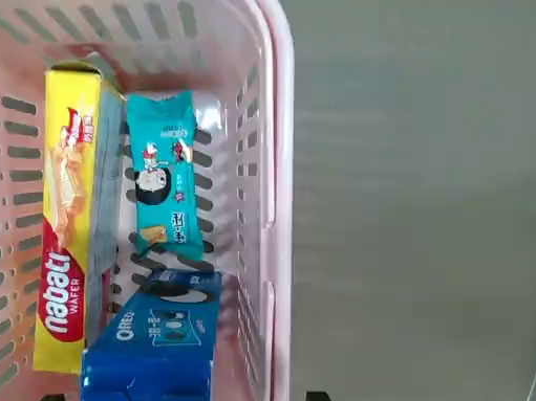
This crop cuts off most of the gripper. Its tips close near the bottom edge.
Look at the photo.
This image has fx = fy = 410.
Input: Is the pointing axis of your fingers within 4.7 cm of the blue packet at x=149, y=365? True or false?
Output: true
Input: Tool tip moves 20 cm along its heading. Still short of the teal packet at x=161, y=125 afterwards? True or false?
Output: false
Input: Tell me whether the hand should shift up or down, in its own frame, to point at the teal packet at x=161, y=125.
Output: In the end effector's frame, pointing straight at the teal packet at x=161, y=125 requires the gripper to move up.
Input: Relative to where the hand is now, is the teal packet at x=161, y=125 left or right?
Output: Relative to the gripper, the teal packet at x=161, y=125 is on the left.
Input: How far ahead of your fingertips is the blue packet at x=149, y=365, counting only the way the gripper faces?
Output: For the fingertips to be even with the blue packet at x=149, y=365, the arm must advance 0.030 m.
